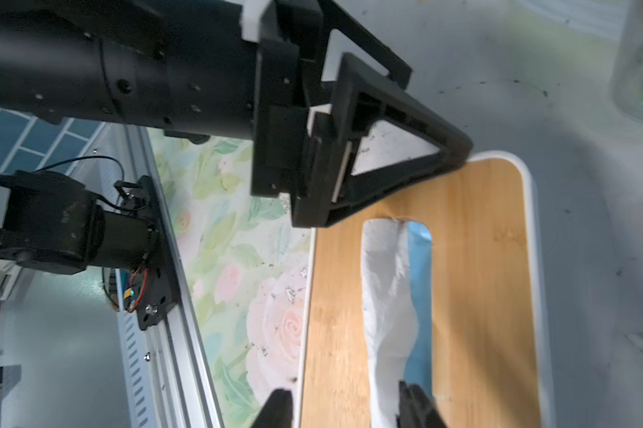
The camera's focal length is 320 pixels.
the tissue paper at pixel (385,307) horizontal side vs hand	right
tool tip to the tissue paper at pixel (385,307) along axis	0.056 meters
